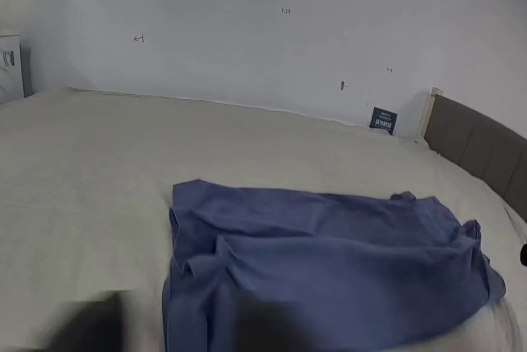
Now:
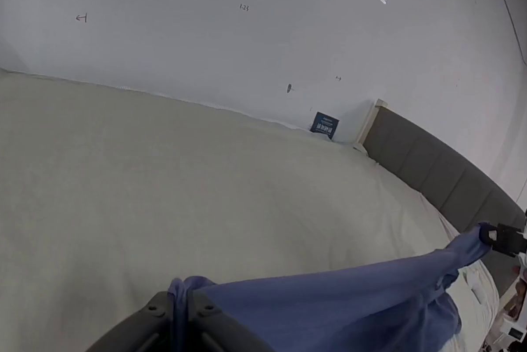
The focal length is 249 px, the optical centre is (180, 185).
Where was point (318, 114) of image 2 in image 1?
[376, 110]
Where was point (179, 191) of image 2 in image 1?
[231, 172]
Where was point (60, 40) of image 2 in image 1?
[122, 59]
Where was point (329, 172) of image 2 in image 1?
[384, 160]
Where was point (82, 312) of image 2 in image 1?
[134, 254]
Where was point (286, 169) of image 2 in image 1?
[338, 157]
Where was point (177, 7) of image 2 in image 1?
[224, 19]
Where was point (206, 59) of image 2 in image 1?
[258, 64]
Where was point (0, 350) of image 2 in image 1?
[58, 279]
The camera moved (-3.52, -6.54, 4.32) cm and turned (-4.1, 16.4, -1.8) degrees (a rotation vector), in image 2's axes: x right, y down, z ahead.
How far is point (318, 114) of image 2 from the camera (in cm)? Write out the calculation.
Same point in image 1: (376, 110)
Lens distortion: too large to triangulate
Estimated depth ≈ 117.9 cm
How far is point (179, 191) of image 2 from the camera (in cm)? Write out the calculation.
Same point in image 1: (231, 172)
Lens distortion: small
With the camera's turn undone = (231, 172) rotated by (4.1, -16.4, 1.8) degrees = (160, 155)
Disparity in y = 155 − 191 = -36 px
Pixels from centre = 155 − 185 = -30 px
Depth = (focal length × move down − pixels from centre × move ahead) / disparity = (249 × (-6.54) − (-30) × 4.32) / (-36) = (-1628.46 − (-129.6)) / (-36) = -1498.86 / (-36) = 41.6 cm
